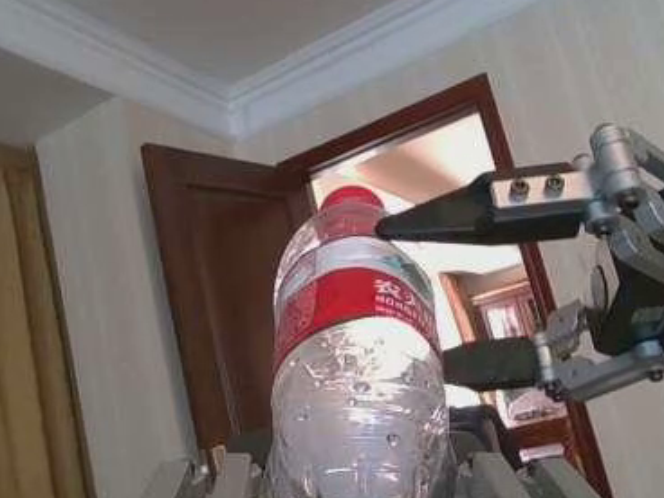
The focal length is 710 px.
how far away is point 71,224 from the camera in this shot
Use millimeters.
2530
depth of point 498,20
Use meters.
2.645
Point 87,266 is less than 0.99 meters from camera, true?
No
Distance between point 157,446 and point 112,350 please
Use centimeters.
36.8
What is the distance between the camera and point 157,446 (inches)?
88.1
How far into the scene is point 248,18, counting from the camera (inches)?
105.2
